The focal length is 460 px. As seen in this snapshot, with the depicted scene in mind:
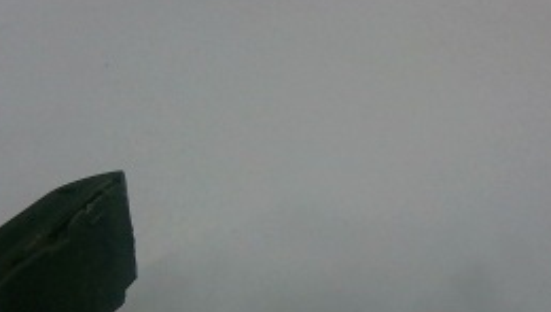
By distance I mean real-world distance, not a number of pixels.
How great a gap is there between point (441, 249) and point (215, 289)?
79 millimetres

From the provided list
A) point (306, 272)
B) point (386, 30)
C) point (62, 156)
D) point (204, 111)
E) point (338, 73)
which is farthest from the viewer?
point (386, 30)

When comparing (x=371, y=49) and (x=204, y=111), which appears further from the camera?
(x=371, y=49)

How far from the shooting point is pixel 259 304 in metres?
0.140

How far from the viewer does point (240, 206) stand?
0.168 meters

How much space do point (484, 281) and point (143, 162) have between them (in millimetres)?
132

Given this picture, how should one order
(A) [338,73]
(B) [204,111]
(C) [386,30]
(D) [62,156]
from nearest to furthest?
(D) [62,156], (B) [204,111], (A) [338,73], (C) [386,30]

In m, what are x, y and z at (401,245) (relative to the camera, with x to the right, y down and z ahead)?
(0.044, 0.031, 0.157)

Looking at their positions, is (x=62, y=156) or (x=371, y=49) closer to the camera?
(x=62, y=156)

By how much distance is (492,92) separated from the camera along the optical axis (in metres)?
0.226

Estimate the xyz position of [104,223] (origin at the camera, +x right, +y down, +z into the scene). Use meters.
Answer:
(-0.029, 0.012, 0.083)

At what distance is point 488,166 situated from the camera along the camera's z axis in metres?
0.186

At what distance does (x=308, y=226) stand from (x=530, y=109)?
135mm

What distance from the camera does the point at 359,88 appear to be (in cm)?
22.3

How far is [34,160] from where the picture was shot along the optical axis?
0.596 ft

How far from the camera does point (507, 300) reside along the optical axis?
0.466 ft

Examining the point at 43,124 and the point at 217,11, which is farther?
the point at 217,11

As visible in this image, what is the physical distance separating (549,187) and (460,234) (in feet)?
0.167

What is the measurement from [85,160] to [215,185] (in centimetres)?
5.1

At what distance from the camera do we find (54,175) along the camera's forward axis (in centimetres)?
17.6

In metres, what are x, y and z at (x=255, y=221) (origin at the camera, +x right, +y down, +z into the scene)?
(-0.007, 0.023, 0.163)

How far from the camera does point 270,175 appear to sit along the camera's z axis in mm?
180
